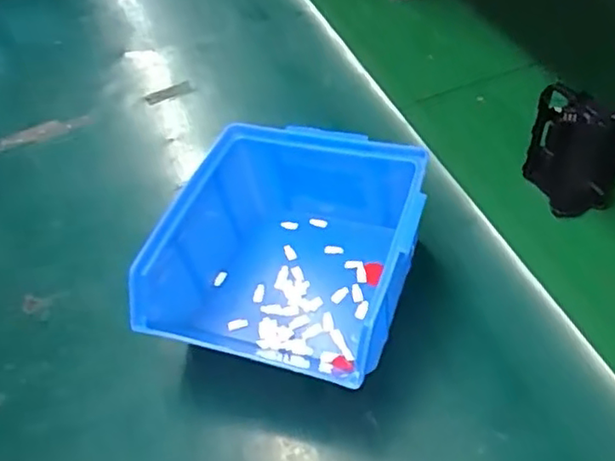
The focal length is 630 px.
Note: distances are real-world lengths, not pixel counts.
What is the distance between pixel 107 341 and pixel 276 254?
10.8 cm

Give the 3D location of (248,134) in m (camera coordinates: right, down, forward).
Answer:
(-0.034, -0.055, 0.367)

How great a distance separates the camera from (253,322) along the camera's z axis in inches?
13.81

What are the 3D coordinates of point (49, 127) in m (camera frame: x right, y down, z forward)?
(-0.207, -0.083, 0.513)

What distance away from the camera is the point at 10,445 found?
12.84 inches

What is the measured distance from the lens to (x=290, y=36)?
22.14 inches

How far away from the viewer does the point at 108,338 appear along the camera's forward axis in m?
0.361

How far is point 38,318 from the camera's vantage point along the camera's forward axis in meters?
0.384

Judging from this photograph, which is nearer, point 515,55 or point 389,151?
point 389,151

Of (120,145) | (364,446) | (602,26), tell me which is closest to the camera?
(364,446)

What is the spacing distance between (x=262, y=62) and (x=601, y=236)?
1.010 feet

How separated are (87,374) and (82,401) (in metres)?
0.015

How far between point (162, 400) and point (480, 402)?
0.527 ft

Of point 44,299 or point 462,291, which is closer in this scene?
point 462,291

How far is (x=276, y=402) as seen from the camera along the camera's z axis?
0.324 metres

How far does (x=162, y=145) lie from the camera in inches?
18.70

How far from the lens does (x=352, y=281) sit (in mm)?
357

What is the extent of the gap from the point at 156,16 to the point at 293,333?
0.414 meters

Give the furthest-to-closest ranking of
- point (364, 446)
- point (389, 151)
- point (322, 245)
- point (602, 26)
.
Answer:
point (602, 26) → point (322, 245) → point (389, 151) → point (364, 446)

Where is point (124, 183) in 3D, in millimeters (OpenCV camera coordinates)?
(-131, -34, 457)

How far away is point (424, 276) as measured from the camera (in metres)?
0.359

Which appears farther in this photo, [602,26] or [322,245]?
[602,26]

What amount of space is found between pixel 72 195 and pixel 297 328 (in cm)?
21.5
